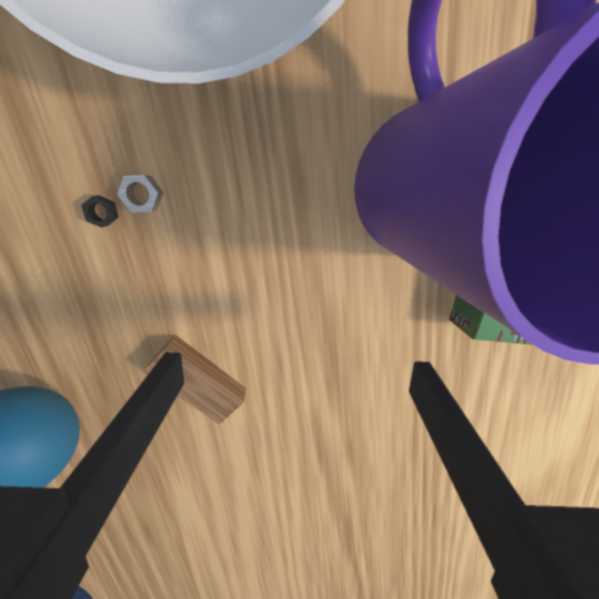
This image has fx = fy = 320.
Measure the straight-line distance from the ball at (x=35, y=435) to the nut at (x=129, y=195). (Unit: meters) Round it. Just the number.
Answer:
0.12
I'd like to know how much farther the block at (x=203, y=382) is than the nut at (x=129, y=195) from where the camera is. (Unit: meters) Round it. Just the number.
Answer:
0.03
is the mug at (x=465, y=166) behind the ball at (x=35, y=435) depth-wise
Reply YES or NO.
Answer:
NO
